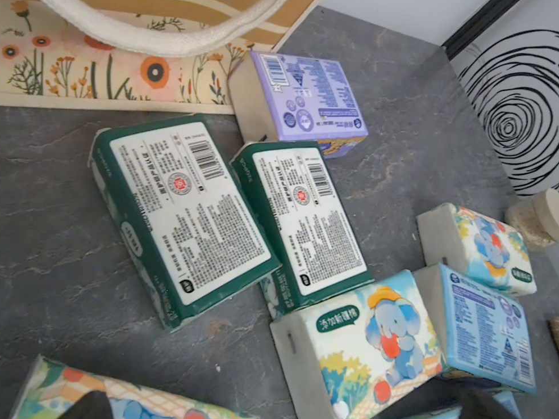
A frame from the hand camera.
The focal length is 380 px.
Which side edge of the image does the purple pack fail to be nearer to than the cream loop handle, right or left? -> Left.
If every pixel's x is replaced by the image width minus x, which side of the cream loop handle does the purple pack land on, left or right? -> Left.
